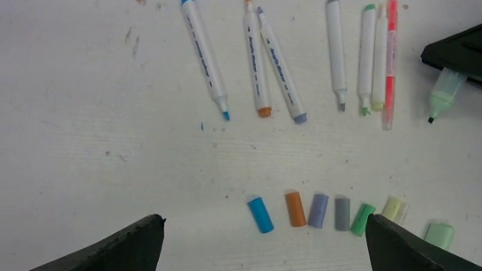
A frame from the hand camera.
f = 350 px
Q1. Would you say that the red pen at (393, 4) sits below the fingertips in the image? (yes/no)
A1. No.

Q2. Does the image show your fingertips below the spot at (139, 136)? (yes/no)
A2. Yes.

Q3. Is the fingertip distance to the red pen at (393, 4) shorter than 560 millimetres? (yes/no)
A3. Yes.

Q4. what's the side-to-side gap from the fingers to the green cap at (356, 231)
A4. Right 73 millimetres.

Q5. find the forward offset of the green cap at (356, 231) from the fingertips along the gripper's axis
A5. 87 millimetres.

